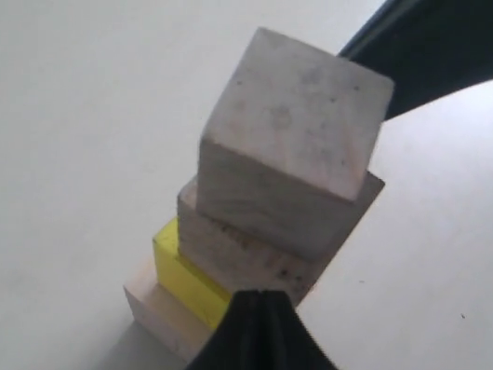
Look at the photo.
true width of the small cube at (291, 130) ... 4 cm
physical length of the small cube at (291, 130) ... 5 cm
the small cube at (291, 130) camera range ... 11 cm
